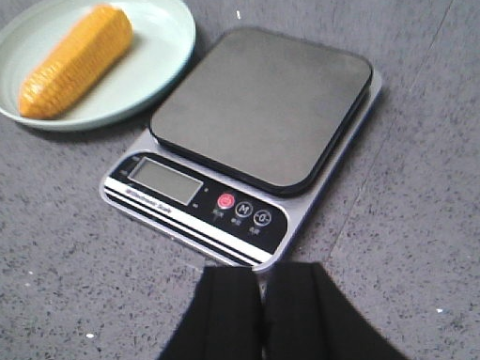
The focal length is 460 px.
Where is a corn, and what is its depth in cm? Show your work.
Position in the image: (99, 39)
Endpoints: (26, 117), (124, 13)
Size in pixels = sqrt((124 - 26)**2 + (117 - 13)**2) = 143 px
Physical size ~ 13.5 cm
Depth = focal length * physical size / size in pixels = 460 * 13.5 / 143 = 43.4 cm
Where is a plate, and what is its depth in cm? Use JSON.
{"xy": [162, 20], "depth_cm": 48.3}
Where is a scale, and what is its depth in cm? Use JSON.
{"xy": [237, 156], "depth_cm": 33.5}
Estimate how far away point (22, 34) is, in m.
0.501
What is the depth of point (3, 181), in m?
0.384
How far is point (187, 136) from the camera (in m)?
0.353
